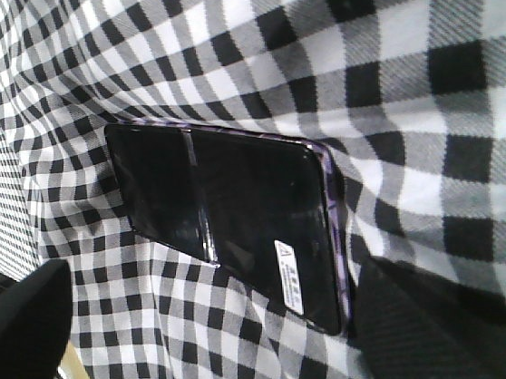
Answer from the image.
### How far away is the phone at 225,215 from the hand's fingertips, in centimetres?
Approximately 7.2 cm.

